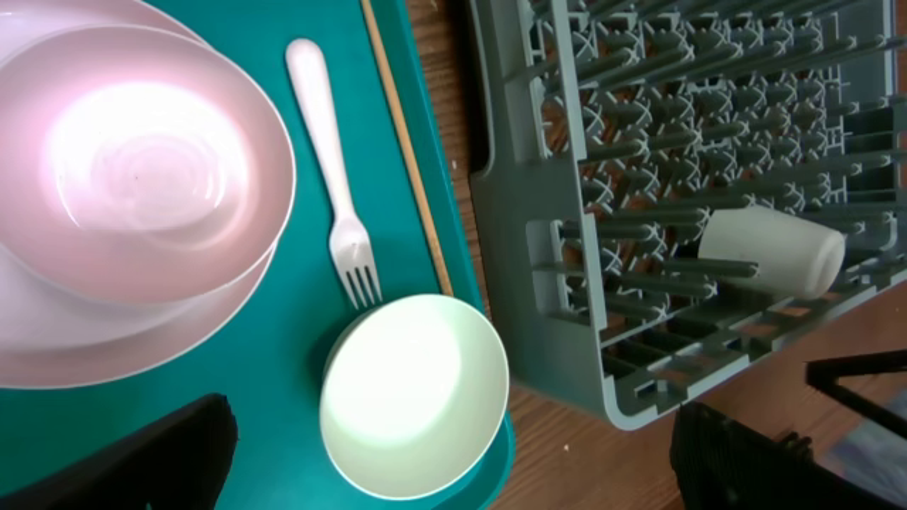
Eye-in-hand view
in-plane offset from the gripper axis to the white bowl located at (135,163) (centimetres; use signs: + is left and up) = 16, 1
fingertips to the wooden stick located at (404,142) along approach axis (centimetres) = 23
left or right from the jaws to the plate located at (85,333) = left
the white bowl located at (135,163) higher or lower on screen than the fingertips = higher
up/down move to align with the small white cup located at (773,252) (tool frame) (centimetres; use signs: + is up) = -8
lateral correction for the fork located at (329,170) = left
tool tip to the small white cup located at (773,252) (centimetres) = 36
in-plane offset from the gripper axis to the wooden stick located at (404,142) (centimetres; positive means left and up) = 3, 1
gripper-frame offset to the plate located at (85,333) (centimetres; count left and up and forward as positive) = 18, -6, 12
